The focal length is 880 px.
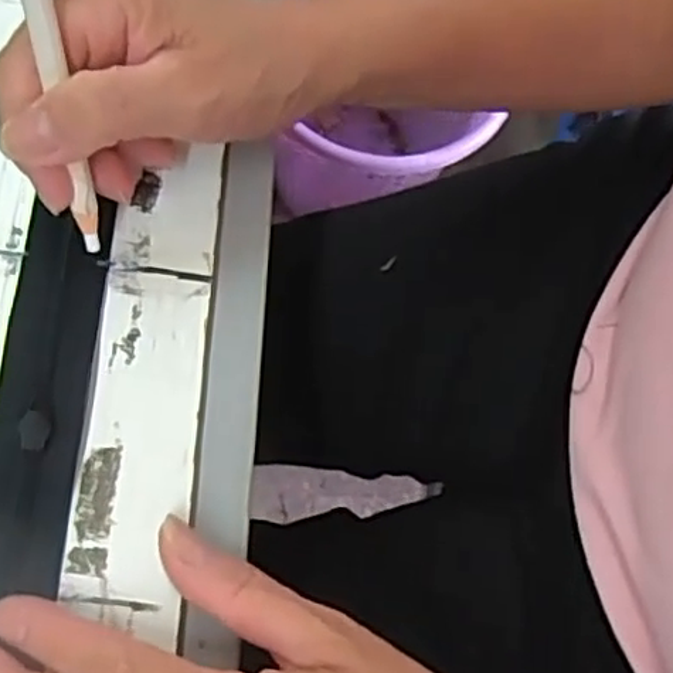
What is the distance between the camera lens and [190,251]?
12.55 inches

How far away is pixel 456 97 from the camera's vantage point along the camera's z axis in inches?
14.08

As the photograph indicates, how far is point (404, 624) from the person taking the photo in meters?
0.416

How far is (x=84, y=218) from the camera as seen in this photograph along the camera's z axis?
0.291 m

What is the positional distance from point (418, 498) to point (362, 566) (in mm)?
56

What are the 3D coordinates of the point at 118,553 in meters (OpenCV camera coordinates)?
(-0.073, 0.072, 0.286)

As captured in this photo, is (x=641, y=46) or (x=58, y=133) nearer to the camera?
(x=58, y=133)

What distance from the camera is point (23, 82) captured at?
10.23 inches

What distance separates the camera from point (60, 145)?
0.261 metres

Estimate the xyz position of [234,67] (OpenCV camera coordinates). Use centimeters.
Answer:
(-3.2, -8.5, 27.2)

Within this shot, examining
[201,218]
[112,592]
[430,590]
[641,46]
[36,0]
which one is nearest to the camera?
[36,0]

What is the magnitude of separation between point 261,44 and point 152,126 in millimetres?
49

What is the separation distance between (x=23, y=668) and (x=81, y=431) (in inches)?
3.01

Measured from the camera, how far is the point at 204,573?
0.892ft

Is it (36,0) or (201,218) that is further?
(201,218)

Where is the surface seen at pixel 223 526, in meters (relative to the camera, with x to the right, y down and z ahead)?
(-0.040, 0.066, 0.303)

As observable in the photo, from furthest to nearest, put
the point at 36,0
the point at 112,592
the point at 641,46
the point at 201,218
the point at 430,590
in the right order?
1. the point at 430,590
2. the point at 641,46
3. the point at 201,218
4. the point at 112,592
5. the point at 36,0

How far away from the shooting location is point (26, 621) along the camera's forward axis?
265 mm

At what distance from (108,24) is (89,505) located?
0.155m

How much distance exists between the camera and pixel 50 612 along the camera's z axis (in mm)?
266

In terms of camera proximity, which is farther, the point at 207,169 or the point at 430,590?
the point at 430,590

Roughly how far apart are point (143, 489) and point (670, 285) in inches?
8.80

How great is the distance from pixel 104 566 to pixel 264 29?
18.5 cm
